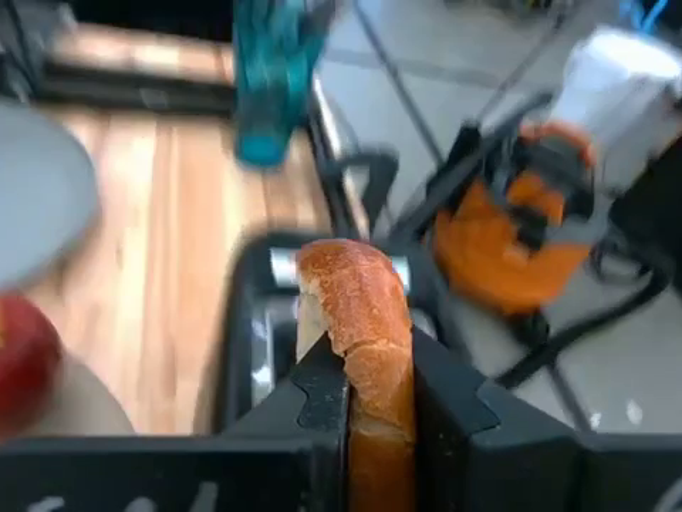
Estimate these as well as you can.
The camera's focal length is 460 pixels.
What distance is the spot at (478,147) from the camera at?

141 cm.

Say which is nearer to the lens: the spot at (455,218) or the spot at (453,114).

The spot at (455,218).

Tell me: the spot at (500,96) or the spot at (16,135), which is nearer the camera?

The spot at (16,135).

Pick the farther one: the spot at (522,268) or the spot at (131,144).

The spot at (522,268).

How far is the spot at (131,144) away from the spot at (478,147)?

114 cm.

